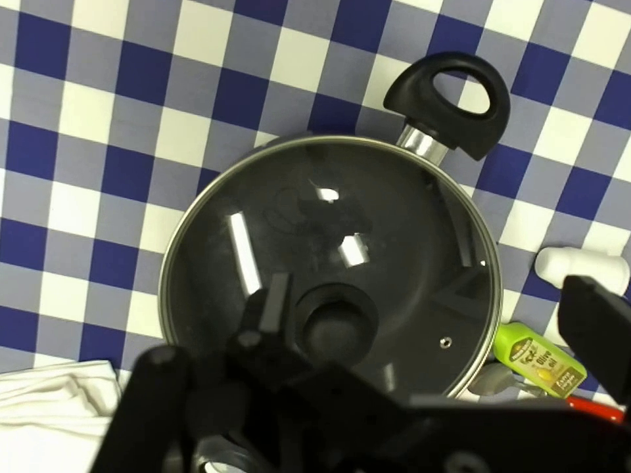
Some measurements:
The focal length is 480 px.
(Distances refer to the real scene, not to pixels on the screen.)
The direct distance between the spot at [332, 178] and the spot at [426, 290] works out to 13 cm.
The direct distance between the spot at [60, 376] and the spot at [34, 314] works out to 7 cm.
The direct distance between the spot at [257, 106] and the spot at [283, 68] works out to 4 cm.
